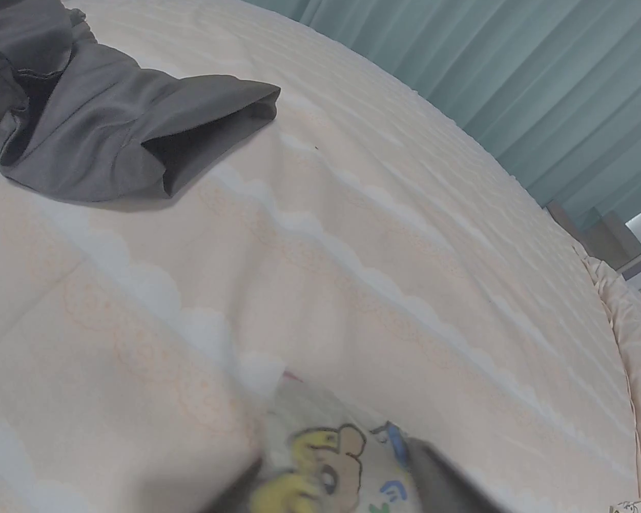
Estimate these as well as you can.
How long would a straight line from the spot at pixel (x=501, y=100) to the spot at pixel (x=480, y=90) be, in metres? A rough figure will do. 0.09 m
What's the distance to the spot at pixel (x=279, y=188) from the camera position, in metres? A rough figure will do. 0.16 m
What's the camera depth reading for the spot at pixel (x=480, y=90), in metres? A rough figure will do. 0.91 m
What distance separates the spot at pixel (x=571, y=314) from the camera, in metres? A rough figure will do. 0.29 m
